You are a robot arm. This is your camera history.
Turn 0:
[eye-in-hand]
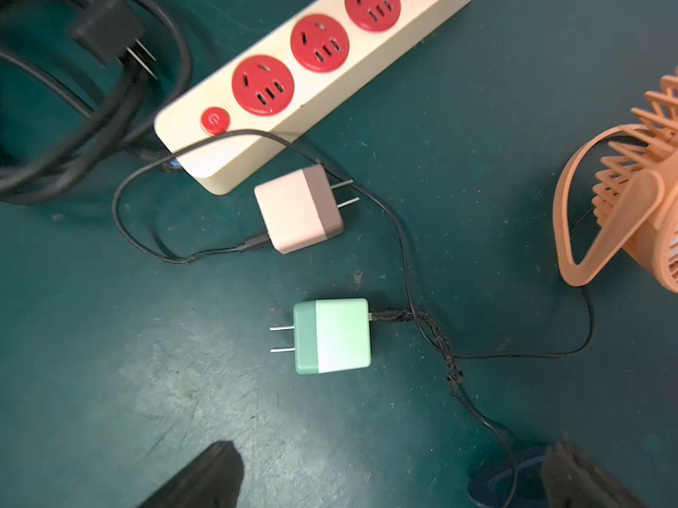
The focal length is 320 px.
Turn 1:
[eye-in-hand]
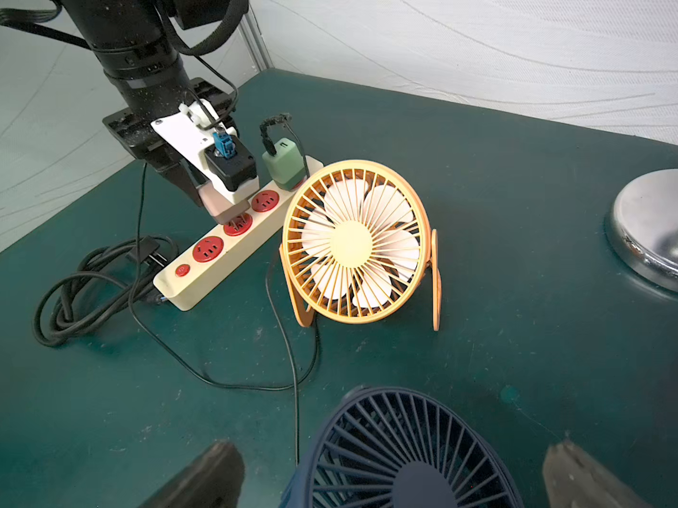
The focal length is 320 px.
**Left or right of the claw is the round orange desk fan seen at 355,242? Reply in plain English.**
The side of the gripper that the round orange desk fan seen at 355,242 is on is the left.

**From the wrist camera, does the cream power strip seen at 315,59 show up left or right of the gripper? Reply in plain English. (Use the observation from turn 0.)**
To grasp the cream power strip seen at 315,59, the jaws have to slide left.

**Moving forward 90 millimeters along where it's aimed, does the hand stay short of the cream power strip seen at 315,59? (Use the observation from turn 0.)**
Yes

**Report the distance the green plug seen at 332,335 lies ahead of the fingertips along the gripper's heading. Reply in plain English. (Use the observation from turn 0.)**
Along where the gripper points, the separation between its tips and the green plug seen at 332,335 is 99 millimeters.

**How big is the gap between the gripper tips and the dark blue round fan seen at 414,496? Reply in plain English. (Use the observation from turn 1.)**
The distance from the fingertips to the dark blue round fan seen at 414,496 is 88 millimeters.

